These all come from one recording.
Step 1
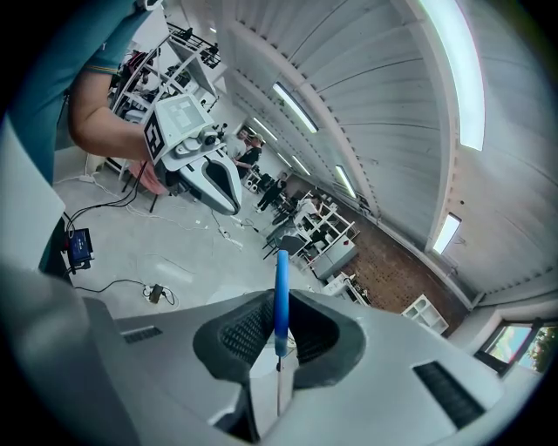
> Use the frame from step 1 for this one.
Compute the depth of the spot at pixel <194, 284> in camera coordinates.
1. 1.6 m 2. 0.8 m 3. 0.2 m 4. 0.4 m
1. 1.6 m
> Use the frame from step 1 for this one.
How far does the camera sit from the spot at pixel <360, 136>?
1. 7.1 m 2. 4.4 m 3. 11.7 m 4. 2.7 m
4. 2.7 m
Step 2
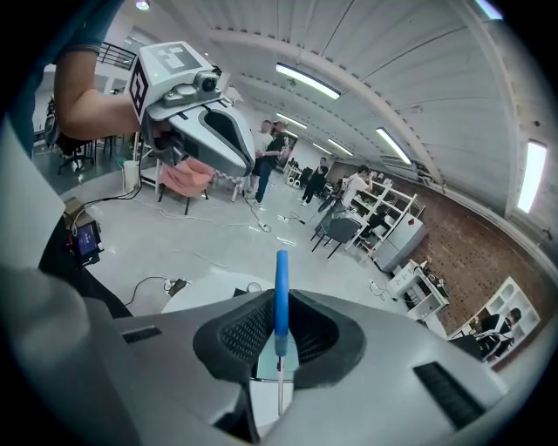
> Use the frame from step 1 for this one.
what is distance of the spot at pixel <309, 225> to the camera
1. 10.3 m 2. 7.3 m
2. 7.3 m
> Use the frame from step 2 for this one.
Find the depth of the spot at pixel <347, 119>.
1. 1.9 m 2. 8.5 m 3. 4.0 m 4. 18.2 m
3. 4.0 m
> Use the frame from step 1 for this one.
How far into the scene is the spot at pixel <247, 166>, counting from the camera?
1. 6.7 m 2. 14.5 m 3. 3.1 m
3. 3.1 m
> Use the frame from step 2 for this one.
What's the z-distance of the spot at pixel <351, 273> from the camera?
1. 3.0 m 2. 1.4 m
1. 3.0 m
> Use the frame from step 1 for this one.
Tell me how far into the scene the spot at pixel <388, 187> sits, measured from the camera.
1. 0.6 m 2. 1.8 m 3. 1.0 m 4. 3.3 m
4. 3.3 m
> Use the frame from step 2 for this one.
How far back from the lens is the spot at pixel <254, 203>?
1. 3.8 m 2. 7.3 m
1. 3.8 m
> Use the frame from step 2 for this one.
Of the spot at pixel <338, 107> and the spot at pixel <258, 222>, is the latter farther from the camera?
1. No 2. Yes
1. No
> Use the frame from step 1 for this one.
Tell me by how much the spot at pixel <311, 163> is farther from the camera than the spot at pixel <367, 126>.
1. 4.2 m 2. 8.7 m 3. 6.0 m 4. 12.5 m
1. 4.2 m
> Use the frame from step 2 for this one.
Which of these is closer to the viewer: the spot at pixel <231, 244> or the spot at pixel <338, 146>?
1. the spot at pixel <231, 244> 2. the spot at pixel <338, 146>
1. the spot at pixel <231, 244>
